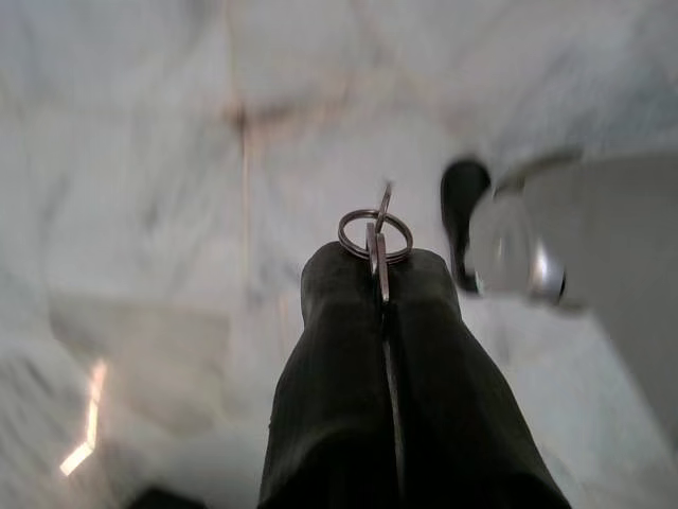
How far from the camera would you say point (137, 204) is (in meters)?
0.65

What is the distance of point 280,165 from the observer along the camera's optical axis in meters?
0.60

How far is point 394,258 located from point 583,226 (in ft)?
0.51

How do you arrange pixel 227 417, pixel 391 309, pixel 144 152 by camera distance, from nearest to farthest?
pixel 391 309 → pixel 144 152 → pixel 227 417

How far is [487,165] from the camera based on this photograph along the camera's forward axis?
0.57 m

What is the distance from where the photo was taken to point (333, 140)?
581mm

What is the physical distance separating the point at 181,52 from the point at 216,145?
0.13 metres

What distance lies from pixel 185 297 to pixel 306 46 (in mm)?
408

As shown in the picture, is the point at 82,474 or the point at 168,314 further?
the point at 82,474

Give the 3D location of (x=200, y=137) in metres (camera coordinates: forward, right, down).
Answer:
(0.605, -0.199, -0.164)

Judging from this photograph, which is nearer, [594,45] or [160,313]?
[594,45]

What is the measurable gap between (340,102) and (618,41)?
341 millimetres

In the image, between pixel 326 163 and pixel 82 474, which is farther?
pixel 82 474

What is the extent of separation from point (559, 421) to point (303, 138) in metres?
0.56

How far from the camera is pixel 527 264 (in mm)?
246

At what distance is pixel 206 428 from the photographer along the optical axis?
0.77 metres

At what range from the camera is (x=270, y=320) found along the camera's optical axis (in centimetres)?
65.4

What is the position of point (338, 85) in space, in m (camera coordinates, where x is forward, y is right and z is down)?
(0.564, -0.004, -0.221)

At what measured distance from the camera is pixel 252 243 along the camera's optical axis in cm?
62.6

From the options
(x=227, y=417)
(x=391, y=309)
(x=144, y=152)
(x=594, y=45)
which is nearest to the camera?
(x=391, y=309)

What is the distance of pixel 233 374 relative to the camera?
2.302 ft

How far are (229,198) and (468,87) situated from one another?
0.36m

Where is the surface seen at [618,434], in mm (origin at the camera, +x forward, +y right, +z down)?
(638, 413, 269)
